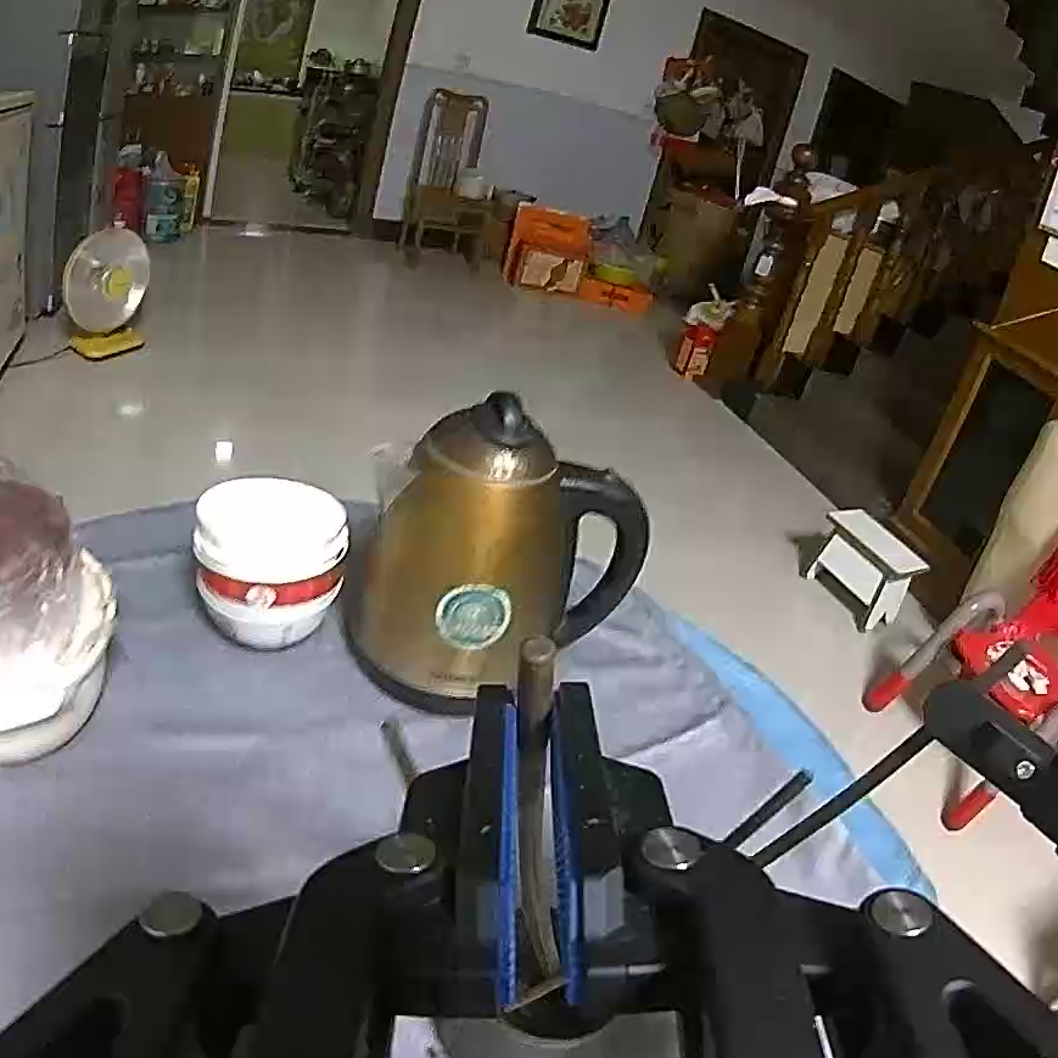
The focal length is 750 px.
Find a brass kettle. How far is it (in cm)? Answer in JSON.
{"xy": [491, 550], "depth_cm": 50.7}
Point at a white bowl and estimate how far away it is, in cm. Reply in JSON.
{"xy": [6, 710], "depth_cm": 35.4}
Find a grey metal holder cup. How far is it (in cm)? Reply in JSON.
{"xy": [515, 1043], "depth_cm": 27.9}
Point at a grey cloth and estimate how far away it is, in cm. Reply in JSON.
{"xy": [229, 776], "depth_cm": 46.1}
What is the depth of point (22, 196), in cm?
189.1
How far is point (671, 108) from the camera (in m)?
4.444
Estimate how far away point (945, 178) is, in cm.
293.0
